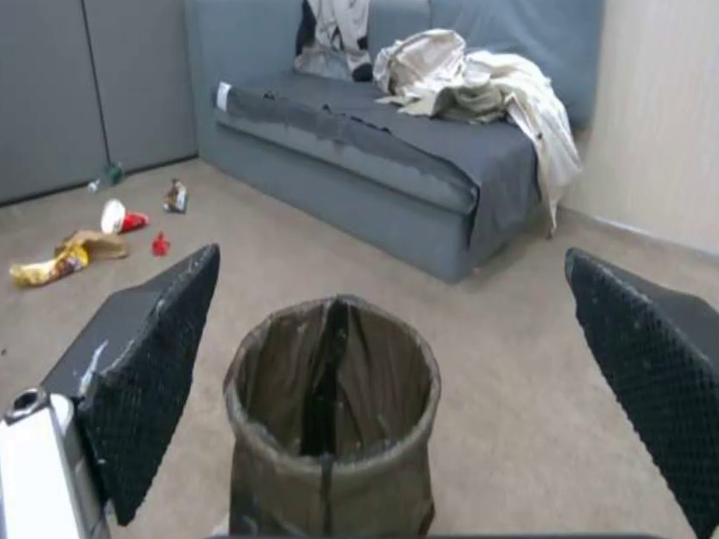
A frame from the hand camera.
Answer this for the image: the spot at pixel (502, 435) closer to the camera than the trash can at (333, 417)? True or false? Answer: false
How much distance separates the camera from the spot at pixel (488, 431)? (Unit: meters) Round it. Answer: around 0.79 meters
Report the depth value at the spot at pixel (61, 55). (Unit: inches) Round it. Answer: around 60 inches
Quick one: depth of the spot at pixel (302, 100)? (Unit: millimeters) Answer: around 1481 millimeters
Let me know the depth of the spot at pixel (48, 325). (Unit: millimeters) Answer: around 974 millimeters
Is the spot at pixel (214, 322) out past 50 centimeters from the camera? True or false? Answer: true
